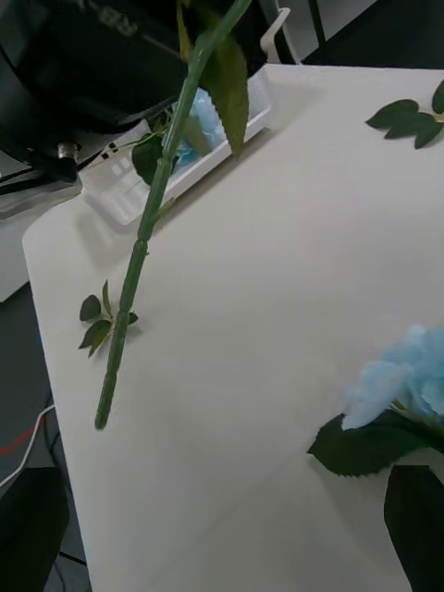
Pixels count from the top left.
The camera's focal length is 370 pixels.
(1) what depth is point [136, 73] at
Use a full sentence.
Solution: Judging by eye, point [136, 73] is 159 millimeters from the camera.
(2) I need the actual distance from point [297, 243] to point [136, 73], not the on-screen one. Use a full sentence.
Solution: Measured point to point, point [297, 243] and point [136, 73] are 322 millimeters apart.
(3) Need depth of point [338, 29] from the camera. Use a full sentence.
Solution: In this image, the depth of point [338, 29] is roughly 2452 millimeters.
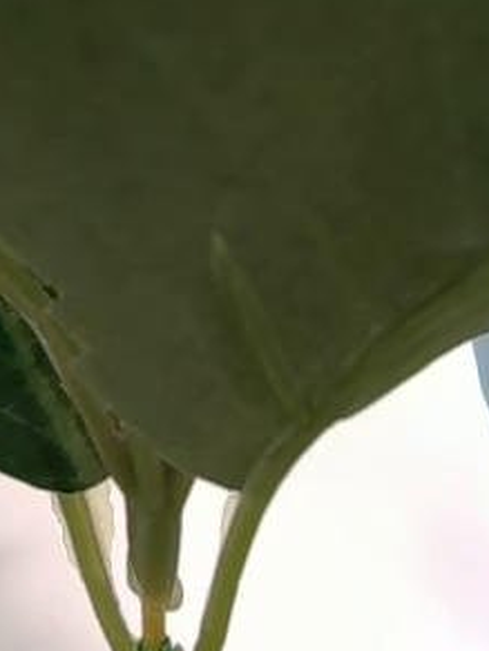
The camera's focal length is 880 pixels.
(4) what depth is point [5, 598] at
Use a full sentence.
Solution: Judging by eye, point [5, 598] is 490 millimeters from the camera.
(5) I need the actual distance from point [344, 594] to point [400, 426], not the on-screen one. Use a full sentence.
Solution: Measured point to point, point [344, 594] and point [400, 426] are 110 millimeters apart.
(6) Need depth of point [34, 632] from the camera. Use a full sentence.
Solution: In this image, the depth of point [34, 632] is roughly 468 millimeters.
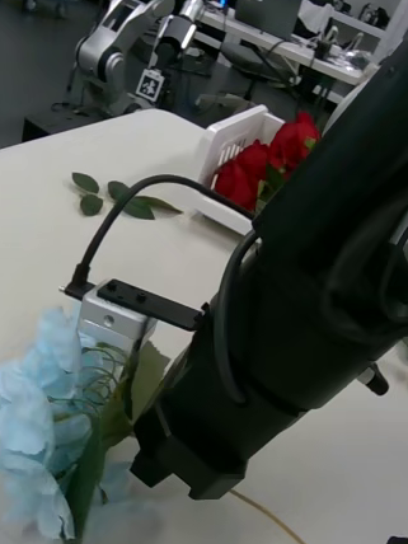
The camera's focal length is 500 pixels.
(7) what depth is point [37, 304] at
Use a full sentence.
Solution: Judging by eye, point [37, 304] is 461 millimeters from the camera.
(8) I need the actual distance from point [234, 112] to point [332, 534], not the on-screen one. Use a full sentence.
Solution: Measured point to point, point [234, 112] and point [332, 534] are 3754 millimeters apart.
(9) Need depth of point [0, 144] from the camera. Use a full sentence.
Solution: In this image, the depth of point [0, 144] is roughly 2466 millimeters.
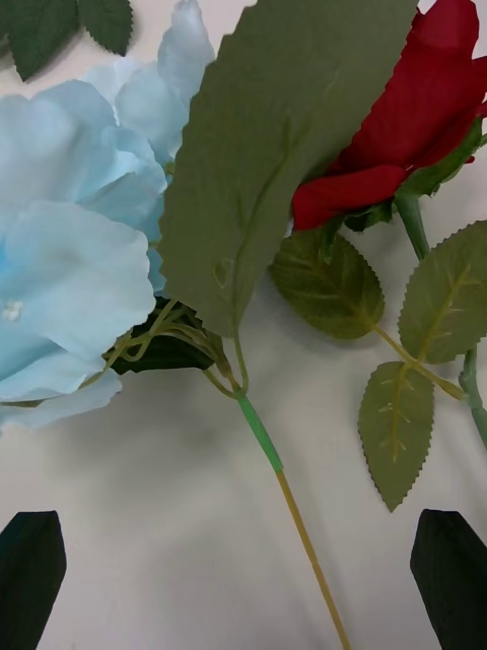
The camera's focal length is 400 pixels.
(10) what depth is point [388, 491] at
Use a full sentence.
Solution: Judging by eye, point [388, 491] is 161 millimeters from the camera.
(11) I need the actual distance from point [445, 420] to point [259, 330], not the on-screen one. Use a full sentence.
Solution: Measured point to point, point [445, 420] and point [259, 330] are 89 millimeters apart.
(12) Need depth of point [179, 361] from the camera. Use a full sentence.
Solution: In this image, the depth of point [179, 361] is roughly 166 millimeters.
